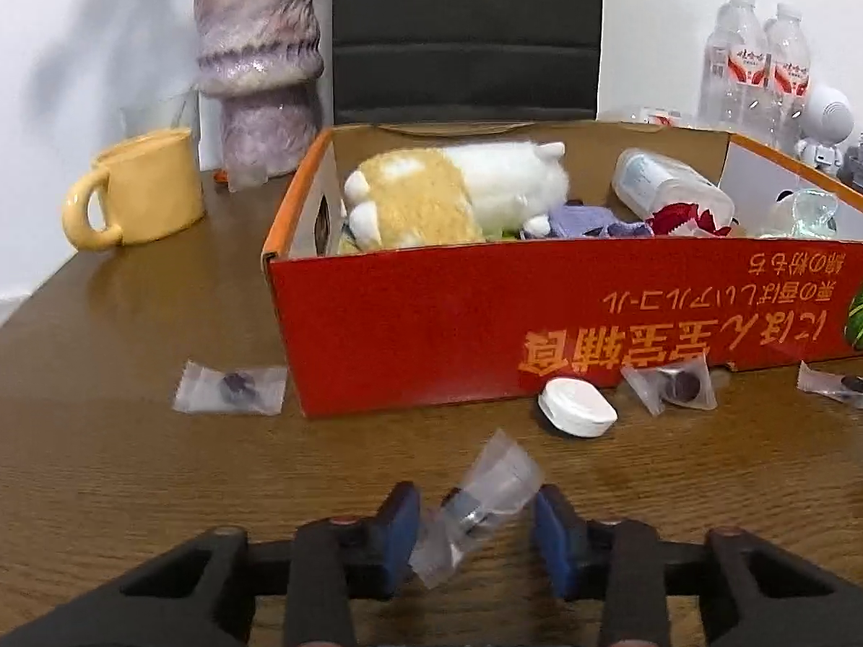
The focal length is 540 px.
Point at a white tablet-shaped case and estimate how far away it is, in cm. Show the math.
Location: (577, 407)
Endpoints: (546, 382), (605, 434)
Apparent size = sqrt((605 - 546)**2 + (434 - 382)**2) = 79 px
Real size ~ 2.9 cm
Depth = focal length * real size / apparent size = 540 * 2.9 / 79 = 19.8 cm
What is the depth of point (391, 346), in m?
0.19
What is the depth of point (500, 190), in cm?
27.1
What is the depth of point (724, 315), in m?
0.21
